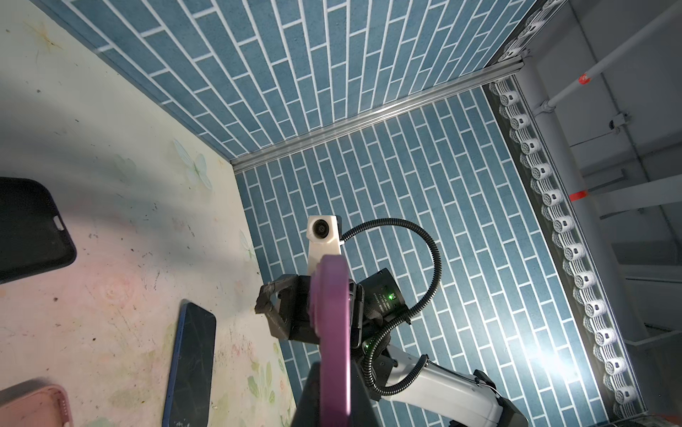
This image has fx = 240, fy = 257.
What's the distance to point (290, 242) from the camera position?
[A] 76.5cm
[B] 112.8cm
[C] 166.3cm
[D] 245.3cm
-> A
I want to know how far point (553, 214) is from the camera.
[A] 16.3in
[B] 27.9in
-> B
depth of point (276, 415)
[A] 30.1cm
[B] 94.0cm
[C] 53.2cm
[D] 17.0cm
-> C
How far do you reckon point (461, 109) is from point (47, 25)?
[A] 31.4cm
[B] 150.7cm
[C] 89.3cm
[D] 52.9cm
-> C
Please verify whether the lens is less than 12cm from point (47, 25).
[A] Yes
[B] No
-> B
